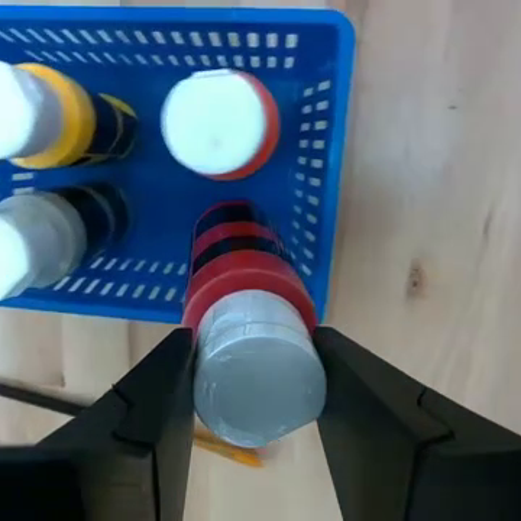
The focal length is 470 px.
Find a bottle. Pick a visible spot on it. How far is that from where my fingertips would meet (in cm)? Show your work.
Where the fingertips would meet: pixel (255, 347), depth ~ 11.0 cm
Bottle: pixel (23, 116), depth ~ 12.6 cm
Forward = object depth - fingertip depth = 12.6 - 11.0 = 1.6 cm
Right of the fingertips ~ -6.1 cm
Down from the fingertips ~ -5.9 cm
Straight-line distance = sqrt(forward**2 + right**2 + down**2) = sqrt(1.6**2 + (-6.1)**2 + (-5.9)**2) = 8.6 cm
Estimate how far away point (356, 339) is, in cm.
23.4
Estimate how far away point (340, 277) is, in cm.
22.7
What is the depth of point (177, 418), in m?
0.074
